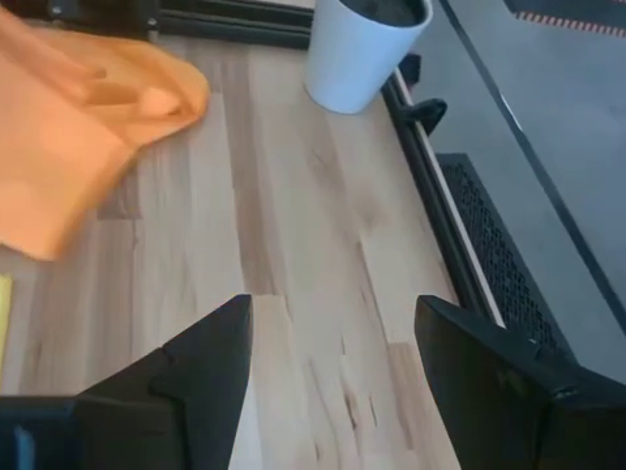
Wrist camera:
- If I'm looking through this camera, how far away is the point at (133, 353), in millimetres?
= 335
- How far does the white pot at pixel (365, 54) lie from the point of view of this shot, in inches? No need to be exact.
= 19
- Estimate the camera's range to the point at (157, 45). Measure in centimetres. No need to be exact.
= 53
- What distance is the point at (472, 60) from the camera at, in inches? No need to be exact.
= 96
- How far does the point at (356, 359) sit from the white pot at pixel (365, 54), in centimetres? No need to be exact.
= 33
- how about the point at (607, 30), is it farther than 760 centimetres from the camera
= no
